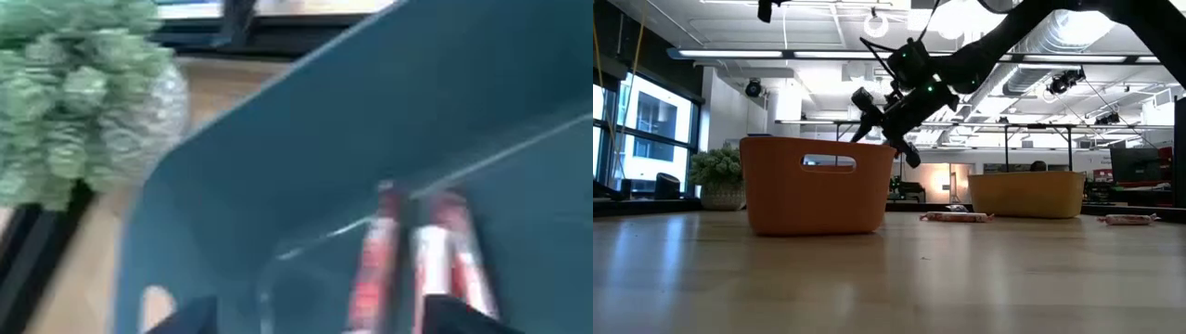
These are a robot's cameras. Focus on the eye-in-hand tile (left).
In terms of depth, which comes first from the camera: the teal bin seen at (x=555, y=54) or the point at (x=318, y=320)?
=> Of the teal bin seen at (x=555, y=54) and the point at (x=318, y=320), the camera is closer to the teal bin seen at (x=555, y=54).
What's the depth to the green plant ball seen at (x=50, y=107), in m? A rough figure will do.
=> The camera is separated from the green plant ball seen at (x=50, y=107) by 0.30 m.
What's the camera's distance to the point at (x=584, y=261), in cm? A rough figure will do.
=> The point at (x=584, y=261) is at a depth of 20 cm.
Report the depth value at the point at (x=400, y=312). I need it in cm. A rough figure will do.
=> The distance from the camera to the point at (x=400, y=312) is 23 cm.
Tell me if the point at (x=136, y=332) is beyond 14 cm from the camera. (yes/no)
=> yes
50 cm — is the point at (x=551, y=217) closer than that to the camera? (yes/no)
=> yes
